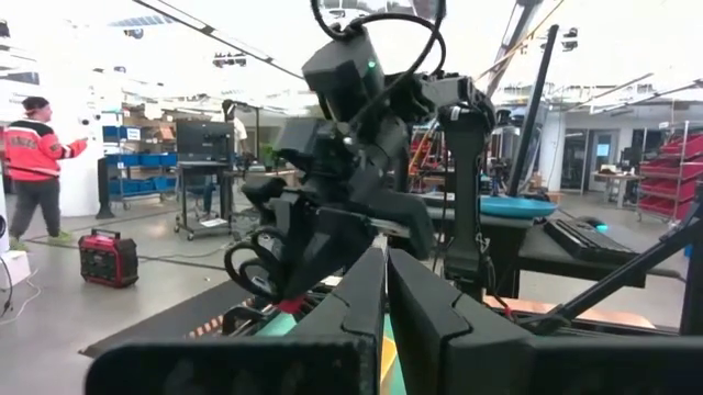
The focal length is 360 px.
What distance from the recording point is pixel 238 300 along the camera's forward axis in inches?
104.80

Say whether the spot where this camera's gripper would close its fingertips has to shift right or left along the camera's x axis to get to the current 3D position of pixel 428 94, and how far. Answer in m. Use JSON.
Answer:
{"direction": "right", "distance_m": 0.069}

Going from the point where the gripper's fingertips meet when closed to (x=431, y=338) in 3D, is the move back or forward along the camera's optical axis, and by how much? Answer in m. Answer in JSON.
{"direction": "back", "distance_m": 0.044}

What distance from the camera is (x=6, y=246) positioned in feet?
9.166

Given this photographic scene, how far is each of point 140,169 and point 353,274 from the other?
6.218 metres

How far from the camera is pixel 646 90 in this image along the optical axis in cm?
462.4

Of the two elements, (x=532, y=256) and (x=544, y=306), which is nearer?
(x=544, y=306)

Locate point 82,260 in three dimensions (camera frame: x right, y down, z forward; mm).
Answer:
(-2272, 501, 2941)

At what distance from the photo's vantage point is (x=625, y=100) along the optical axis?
185.89 inches

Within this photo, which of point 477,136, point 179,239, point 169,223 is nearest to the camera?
point 477,136

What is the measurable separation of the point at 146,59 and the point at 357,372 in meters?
6.377

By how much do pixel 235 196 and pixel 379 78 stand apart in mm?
4901

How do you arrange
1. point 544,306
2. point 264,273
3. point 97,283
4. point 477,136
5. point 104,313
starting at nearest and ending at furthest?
point 264,273 → point 477,136 → point 544,306 → point 104,313 → point 97,283

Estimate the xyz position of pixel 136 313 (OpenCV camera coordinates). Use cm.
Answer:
(-150.7, 77.9, 243.7)

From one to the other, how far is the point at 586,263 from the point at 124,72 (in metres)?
6.238

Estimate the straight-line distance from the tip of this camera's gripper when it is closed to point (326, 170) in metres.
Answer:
0.192

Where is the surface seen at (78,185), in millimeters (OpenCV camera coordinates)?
(-3887, -208, 4951)

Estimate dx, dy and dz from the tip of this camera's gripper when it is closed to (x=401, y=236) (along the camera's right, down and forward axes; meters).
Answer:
(0.025, 0.008, 0.159)

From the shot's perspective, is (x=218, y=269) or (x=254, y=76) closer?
(x=218, y=269)

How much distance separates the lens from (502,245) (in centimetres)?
100.3

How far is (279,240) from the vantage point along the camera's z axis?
297 mm

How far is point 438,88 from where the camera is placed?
18.37 inches

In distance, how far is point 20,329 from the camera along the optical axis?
221.1 centimetres

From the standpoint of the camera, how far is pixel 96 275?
290.6cm

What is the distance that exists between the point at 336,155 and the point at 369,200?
0.049m

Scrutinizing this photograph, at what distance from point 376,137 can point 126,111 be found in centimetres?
618.9

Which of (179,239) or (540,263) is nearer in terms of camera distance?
(540,263)
